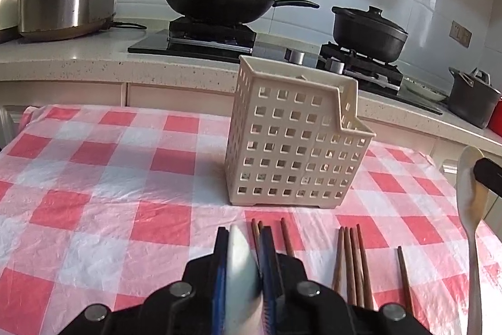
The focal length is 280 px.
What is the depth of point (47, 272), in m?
0.180
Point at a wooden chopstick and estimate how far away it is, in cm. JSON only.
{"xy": [400, 254], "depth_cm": 27.8}
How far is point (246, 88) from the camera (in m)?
0.251
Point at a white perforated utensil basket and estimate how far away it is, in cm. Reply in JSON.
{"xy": [297, 144], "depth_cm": 27.5}
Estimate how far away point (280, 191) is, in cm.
30.5
